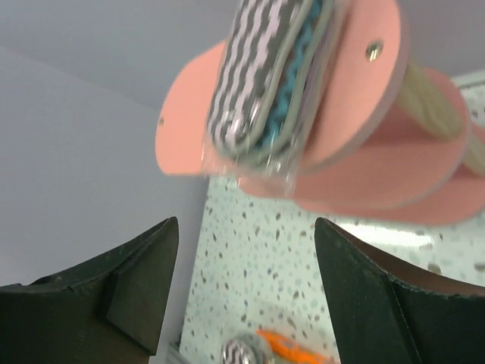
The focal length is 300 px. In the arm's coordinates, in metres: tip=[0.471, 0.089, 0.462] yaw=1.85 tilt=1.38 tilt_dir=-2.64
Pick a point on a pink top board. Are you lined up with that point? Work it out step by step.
Pink top board: pixel (362, 89)
Going straight down, the gripper lands at: (482, 281)
Offset right in the image ≈ 0.035 m (measured parallel to the ground, though from here the point appears left of the landing spot)
Offset up in the image ≈ 0.108 m
Image right, in the arm's axes = (cos(yaw), sin(yaw)) = (cos(1.85), sin(1.85)) = (-0.276, 0.961)
Image up, in the arm's axes = (-sin(yaw), cos(yaw)) = (-0.961, -0.276)
Move = offset right * image right + offset up * image up = 0.035 * (-0.276, 0.961) + 0.108 * (-0.961, -0.276) = (-0.113, 0.004) m
Target = tip + move = (0.471, 0.089) + (-0.113, 0.004) = (0.358, 0.093) m
Distance to move = sqrt((-0.113)^2 + 0.004^2) = 0.113 m
Lined up (within 0.02 m)? 0.113 >= 0.02, so no
